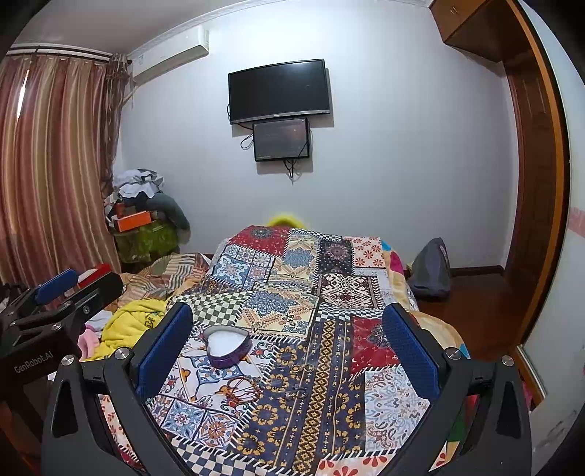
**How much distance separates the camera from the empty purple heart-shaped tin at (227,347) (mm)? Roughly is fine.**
403

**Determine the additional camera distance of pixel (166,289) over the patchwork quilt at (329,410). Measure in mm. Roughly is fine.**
734

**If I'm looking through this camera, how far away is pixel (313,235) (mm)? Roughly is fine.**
1024

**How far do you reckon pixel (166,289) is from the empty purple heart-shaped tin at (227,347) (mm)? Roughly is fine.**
780

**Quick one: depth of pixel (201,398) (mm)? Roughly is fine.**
289

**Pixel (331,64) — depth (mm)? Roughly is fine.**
1243

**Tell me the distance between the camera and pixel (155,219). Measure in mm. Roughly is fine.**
1615

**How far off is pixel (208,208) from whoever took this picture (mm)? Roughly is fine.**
1816

